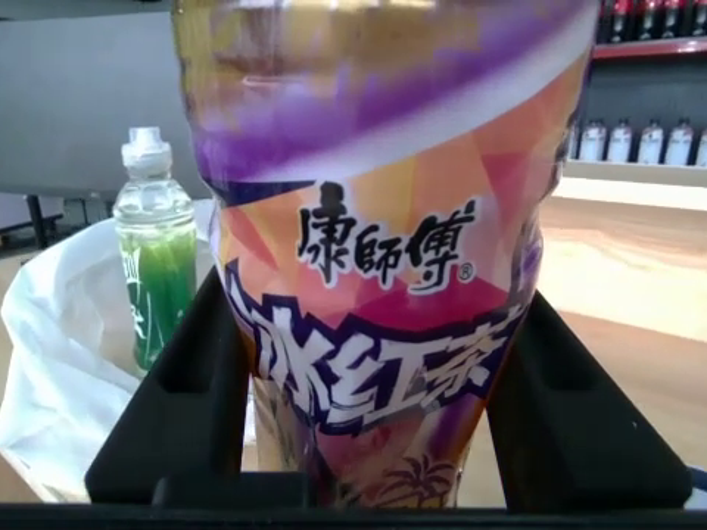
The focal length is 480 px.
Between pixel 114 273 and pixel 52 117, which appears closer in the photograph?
pixel 114 273

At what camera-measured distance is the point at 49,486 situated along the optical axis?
0.294 m

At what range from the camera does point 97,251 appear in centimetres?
44.4

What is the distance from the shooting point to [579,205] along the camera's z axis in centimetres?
56.4

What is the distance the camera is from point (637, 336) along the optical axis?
0.530 m

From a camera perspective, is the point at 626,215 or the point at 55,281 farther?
the point at 626,215

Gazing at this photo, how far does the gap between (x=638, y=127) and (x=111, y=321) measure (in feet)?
6.670

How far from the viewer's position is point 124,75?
727 millimetres

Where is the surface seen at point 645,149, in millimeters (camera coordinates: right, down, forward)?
(1039, -413, 1779)

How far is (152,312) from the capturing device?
1.270 ft

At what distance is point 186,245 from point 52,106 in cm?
59.8

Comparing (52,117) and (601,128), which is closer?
(52,117)

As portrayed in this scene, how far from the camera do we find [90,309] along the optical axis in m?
0.448

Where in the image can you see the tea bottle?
(388, 280)

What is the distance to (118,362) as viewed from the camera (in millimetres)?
434

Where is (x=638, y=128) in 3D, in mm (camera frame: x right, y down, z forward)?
(1082, -521, 1899)

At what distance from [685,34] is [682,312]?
154.4 centimetres

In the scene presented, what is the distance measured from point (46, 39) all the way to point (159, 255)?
0.650 metres
